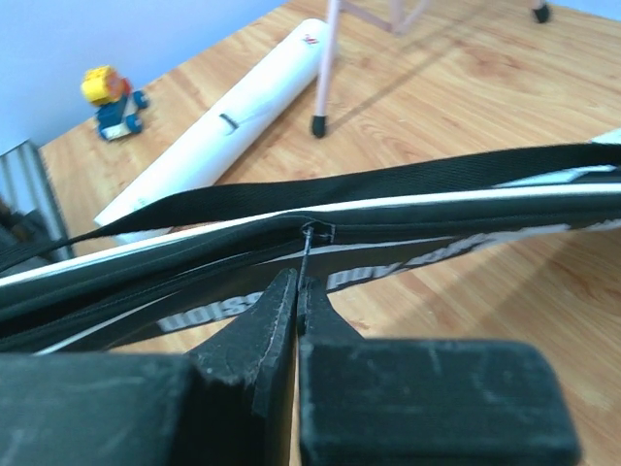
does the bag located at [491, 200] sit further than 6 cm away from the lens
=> Yes
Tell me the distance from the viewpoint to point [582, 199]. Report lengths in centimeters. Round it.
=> Point [582, 199] sits about 14 cm away.
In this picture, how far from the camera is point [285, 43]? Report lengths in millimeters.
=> Estimated at 554 mm.
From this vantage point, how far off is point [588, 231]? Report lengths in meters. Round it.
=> 0.36 m, roughly.
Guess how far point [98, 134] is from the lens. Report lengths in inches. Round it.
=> Estimated at 26 in.
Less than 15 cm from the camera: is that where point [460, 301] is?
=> No
